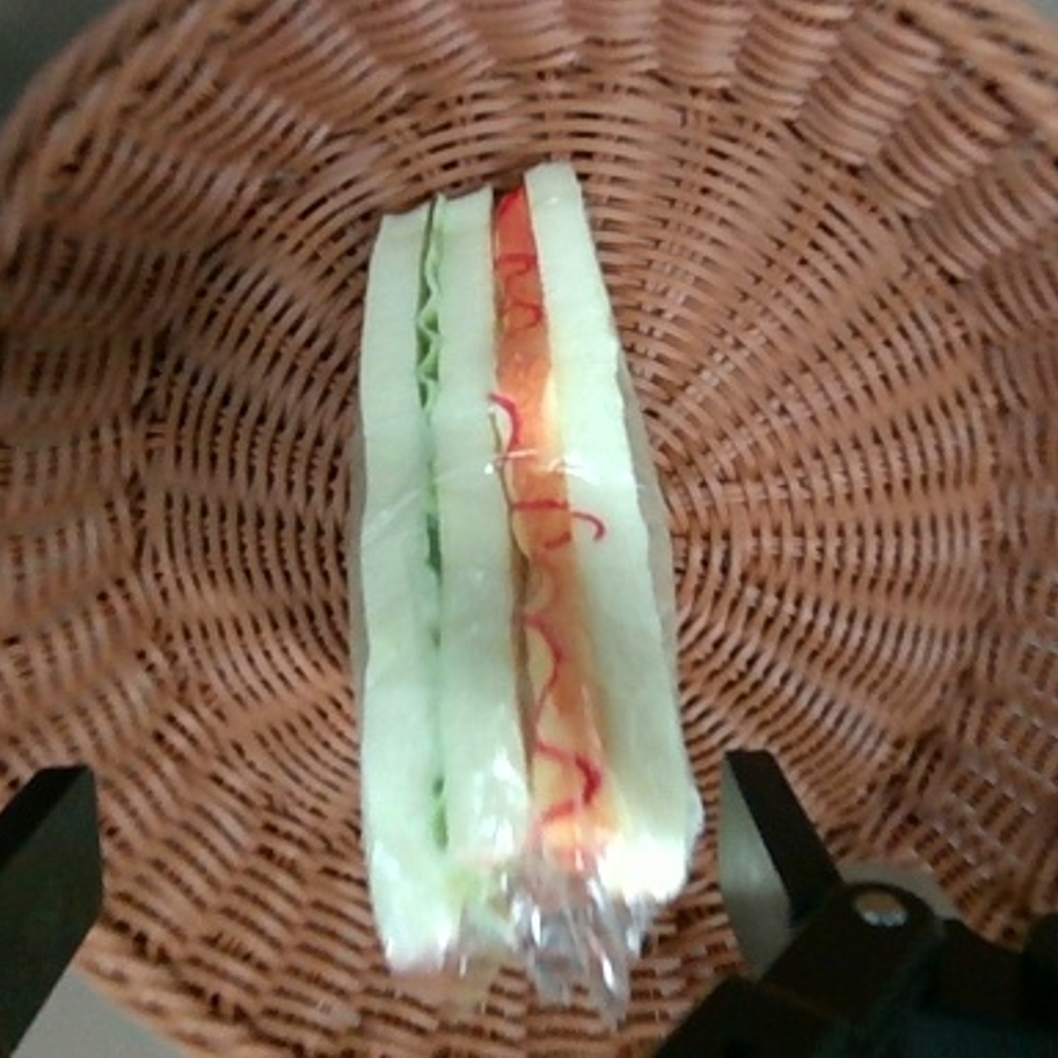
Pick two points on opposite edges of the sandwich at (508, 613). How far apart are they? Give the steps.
Actual size: about 15.3 cm
Opposite edges: (460, 199), (554, 998)
Size in the image = sqrt((554 - 460)^2 + (998 - 199)^2) = 805 px
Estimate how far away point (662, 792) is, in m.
0.161
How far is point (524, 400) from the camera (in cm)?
19.6
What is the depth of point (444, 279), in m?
0.220
